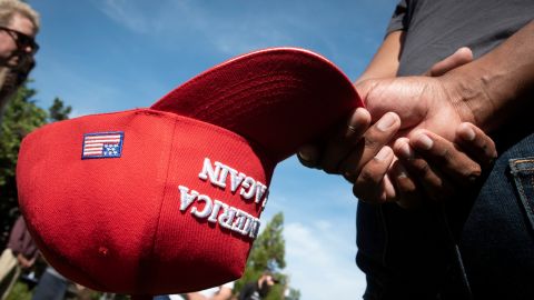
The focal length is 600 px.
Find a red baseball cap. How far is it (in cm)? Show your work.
Pixel: (177, 175)
Endpoints: (40, 248), (344, 78)
Apparent size = √((344 - 40)² + (248 - 78)²) = 348 px
Actual size ≈ 24.7 cm
Depth = focal length · actual size / apparent size = 600 · 24.7 / 348 = 42.6 cm
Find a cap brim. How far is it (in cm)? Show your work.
Pixel: (267, 97)
Endpoints: (154, 106), (358, 97)
Apparent size = √((358 - 154)² + (106 - 97)²) = 204 px
Actual size ≈ 15.2 cm
Depth = focal length · actual size / apparent size = 600 · 15.2 / 204 = 44.7 cm
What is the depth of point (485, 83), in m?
0.476
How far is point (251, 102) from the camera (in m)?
0.445
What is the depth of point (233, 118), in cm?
44.5
